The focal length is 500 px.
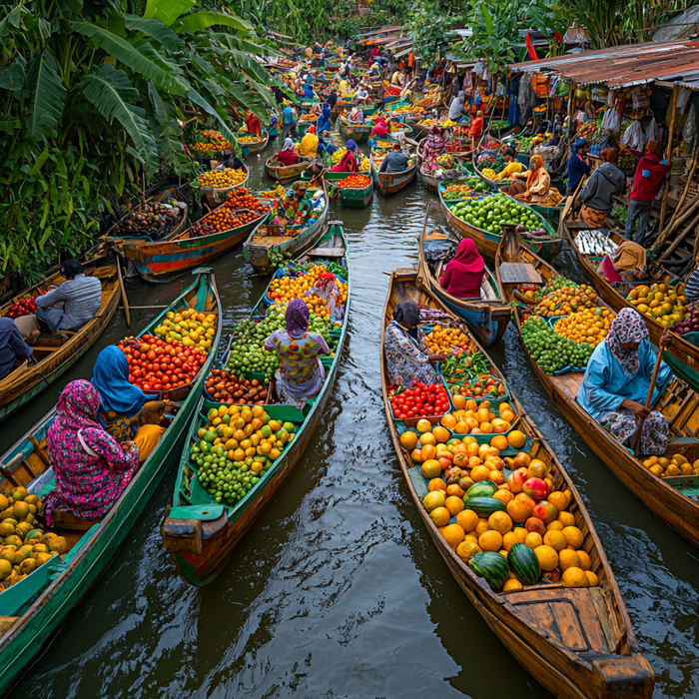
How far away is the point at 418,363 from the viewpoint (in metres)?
6.29

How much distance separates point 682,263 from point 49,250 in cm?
1097

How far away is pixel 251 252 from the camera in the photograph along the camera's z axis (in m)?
10.3

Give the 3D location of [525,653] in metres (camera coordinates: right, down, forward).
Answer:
(1.24, 2.14, 3.54)

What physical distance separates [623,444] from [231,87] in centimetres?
658

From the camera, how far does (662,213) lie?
9.09 meters

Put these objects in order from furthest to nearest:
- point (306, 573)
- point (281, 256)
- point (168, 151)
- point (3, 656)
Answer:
point (281, 256)
point (168, 151)
point (306, 573)
point (3, 656)

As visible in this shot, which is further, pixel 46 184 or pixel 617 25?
pixel 617 25

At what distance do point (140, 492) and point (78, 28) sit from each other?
5387 millimetres

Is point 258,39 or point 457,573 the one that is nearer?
point 457,573

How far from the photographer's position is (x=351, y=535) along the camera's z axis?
5.31 metres

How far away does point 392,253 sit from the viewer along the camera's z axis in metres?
12.8

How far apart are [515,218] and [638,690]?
9.46 m

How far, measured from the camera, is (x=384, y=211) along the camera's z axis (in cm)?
1556

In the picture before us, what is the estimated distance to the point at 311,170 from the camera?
613 inches

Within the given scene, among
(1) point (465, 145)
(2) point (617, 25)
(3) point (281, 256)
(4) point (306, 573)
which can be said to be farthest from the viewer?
(1) point (465, 145)

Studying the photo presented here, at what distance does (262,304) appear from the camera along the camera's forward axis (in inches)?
333

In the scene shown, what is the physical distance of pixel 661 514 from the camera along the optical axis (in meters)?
4.91

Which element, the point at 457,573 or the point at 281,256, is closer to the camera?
the point at 457,573

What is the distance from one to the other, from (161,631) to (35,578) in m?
1.15

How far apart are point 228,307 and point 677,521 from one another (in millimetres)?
8186

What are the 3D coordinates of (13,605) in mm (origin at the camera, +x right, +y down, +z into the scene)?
(-2492, 1900, 3727)

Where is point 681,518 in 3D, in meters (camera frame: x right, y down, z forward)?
(3.04, 1.55, 4.61)
